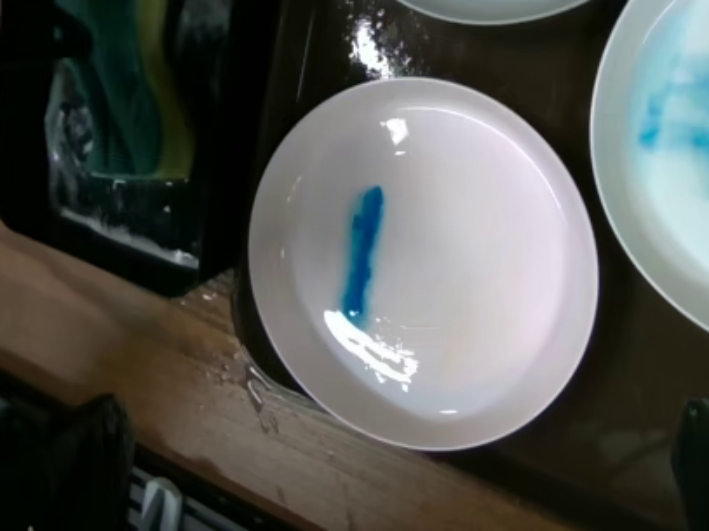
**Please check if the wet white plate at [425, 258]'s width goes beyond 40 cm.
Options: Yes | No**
No

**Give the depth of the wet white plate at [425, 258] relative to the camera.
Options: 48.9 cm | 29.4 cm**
29.4 cm

